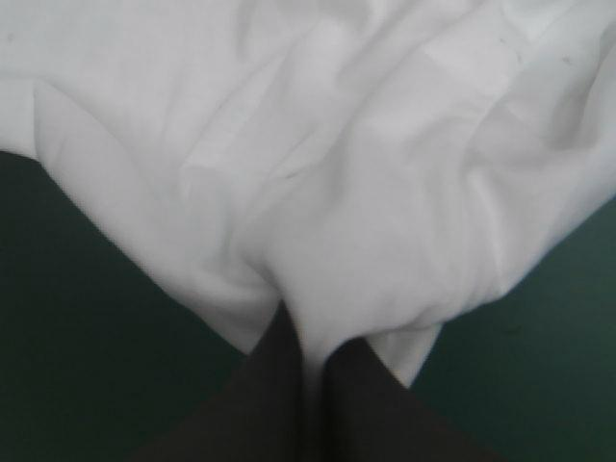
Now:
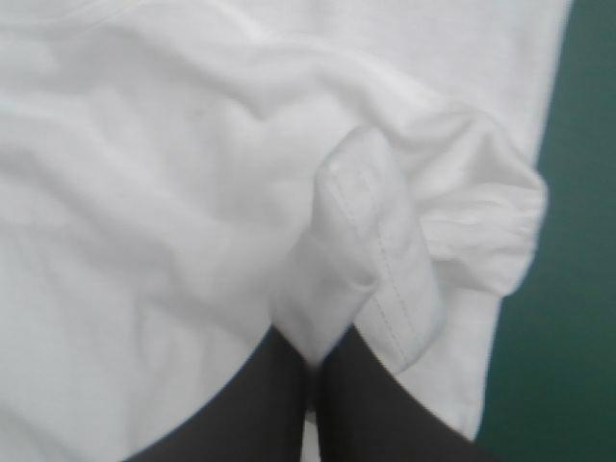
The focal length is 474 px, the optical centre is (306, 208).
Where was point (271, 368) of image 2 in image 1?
on the gripper
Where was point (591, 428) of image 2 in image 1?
out of view
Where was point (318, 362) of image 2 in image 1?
on the gripper
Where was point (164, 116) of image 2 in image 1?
out of view
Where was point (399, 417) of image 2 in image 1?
on the gripper
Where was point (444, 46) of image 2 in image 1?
out of view
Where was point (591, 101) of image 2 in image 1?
out of view
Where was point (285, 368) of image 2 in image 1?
on the gripper
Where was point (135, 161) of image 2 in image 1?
out of view
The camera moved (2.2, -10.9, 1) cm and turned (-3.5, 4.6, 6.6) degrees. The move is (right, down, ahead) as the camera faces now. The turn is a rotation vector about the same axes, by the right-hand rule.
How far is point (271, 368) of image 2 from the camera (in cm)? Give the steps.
In image 1: it moves with the camera, so can't triangulate
Depth by eye: about 8.6 cm
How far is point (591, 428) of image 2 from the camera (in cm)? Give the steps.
In image 1: out of view, so can't triangulate
Depth by eye: about 18.9 cm
